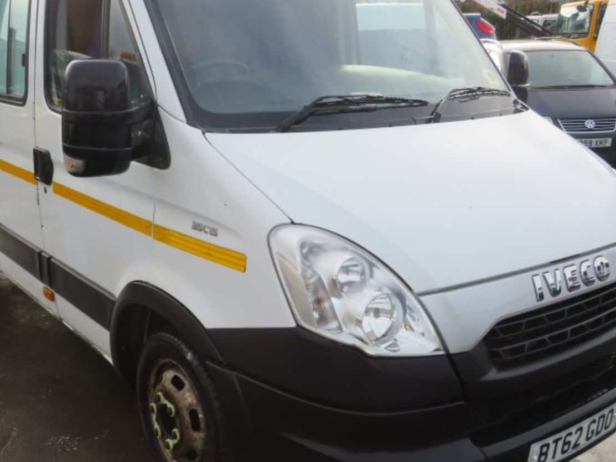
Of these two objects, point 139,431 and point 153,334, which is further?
point 139,431

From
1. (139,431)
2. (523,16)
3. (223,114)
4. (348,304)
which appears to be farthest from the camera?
(523,16)

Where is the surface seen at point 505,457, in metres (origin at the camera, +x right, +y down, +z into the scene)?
(0.63, 0.73, 2.59)

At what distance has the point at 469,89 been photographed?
3.70 m

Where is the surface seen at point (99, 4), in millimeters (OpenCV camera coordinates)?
(-895, -970, 3386)

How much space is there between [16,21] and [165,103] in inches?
64.1

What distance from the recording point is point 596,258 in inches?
113

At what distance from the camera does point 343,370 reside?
7.95 ft

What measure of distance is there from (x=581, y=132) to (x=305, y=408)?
8.82 m

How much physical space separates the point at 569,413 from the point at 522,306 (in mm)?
506

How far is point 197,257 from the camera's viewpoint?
2843 millimetres

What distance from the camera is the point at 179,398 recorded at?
3115mm

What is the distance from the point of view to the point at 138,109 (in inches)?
113

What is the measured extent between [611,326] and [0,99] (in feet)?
10.7

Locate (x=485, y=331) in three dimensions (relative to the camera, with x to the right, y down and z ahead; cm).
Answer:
(56, 31, 252)

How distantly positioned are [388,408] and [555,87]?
935 centimetres

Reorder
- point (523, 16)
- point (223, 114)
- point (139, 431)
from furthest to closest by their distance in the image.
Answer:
point (523, 16)
point (139, 431)
point (223, 114)

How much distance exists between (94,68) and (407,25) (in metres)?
1.73

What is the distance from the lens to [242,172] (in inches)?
106

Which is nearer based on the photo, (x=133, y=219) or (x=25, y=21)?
(x=133, y=219)

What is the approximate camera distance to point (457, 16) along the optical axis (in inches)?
164

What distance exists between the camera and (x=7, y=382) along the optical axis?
452 cm

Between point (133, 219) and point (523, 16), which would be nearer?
point (133, 219)
